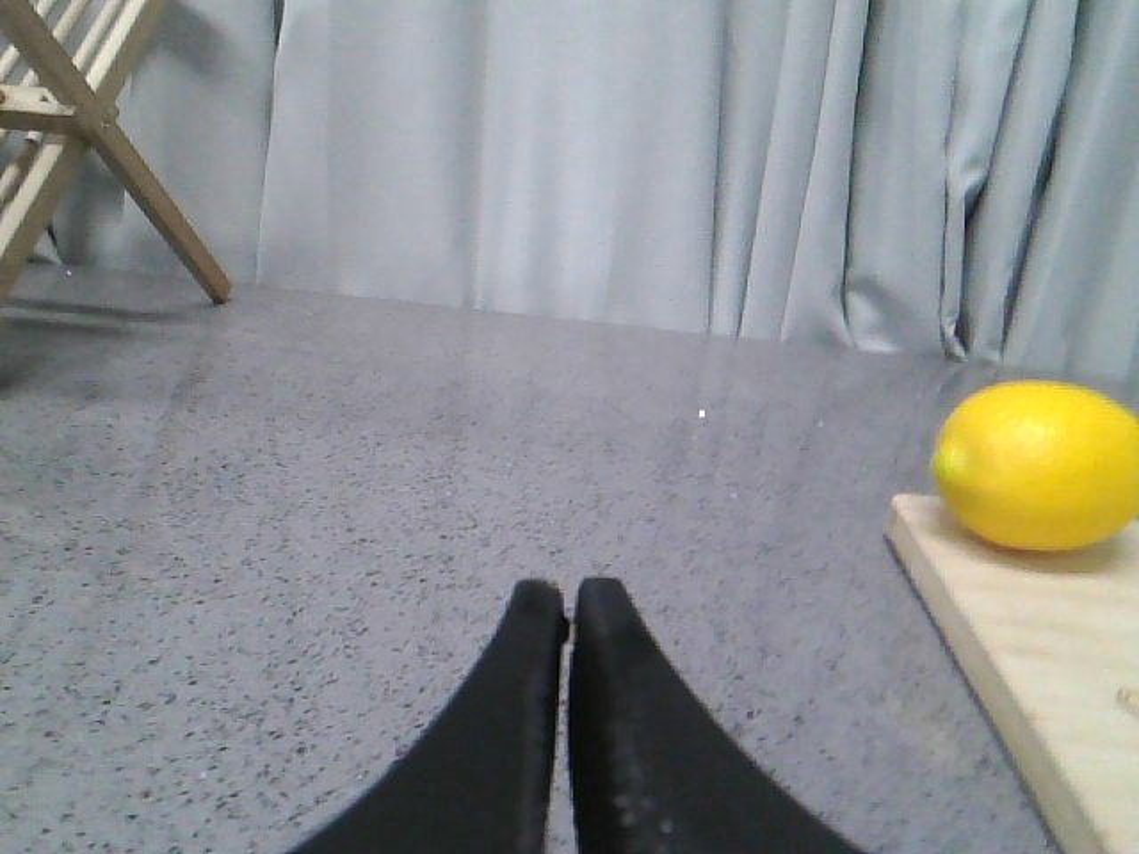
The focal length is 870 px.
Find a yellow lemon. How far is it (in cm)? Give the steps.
Pixel: (1038, 463)
Edge pixels: (1034, 379), (1034, 550)
Span in the image = 550 - 379 = 171 px
True span ≈ 6.7 cm
Distance from the camera = focal length * true span / span in the image = 870 * 6.7 / 171 = 34.1 cm
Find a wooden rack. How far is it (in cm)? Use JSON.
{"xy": [70, 123], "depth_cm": 47.5}
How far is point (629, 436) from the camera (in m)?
0.476
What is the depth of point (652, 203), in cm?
67.8
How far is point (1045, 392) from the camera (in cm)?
34.2
